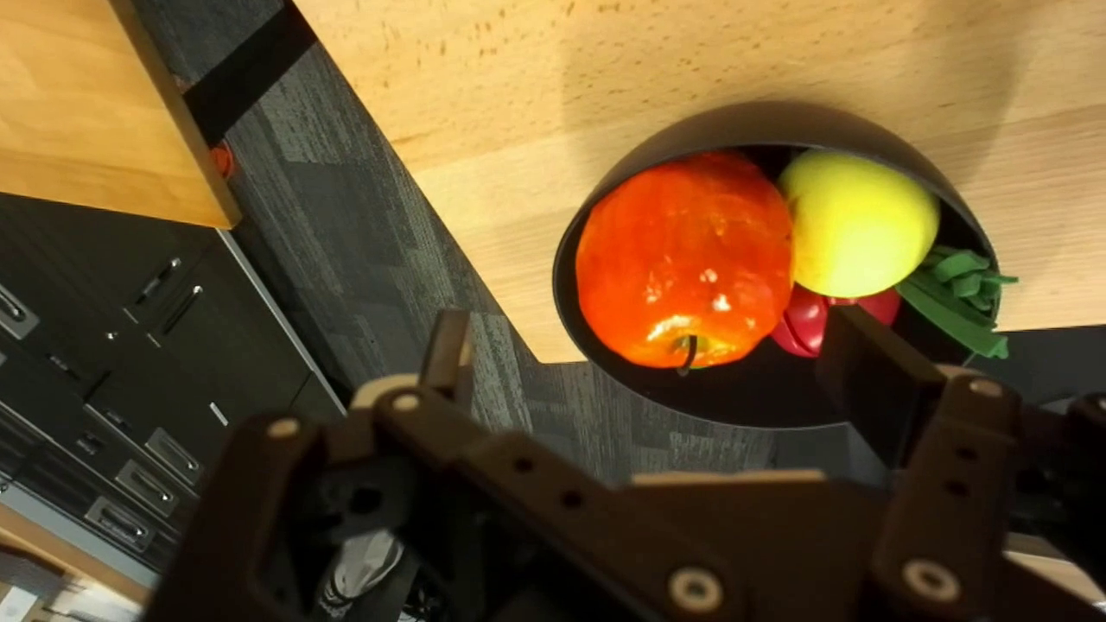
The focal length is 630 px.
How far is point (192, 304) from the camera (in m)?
1.65
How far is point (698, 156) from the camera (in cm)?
21.7
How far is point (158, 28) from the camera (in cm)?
134.3
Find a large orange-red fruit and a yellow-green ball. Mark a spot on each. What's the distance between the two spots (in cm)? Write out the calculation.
Large orange-red fruit: pixel (685, 238), depth ≈ 20.0 cm
Yellow-green ball: pixel (866, 214), depth ≈ 21.7 cm
Difference across the image ≈ 6.6 cm
Depth difference = 21.7 − 20.0 = 1.7 cm
Straight-line distance = √(difference across the image² + depth difference²) = √(6.6² + 1.7²) = 6.8 cm
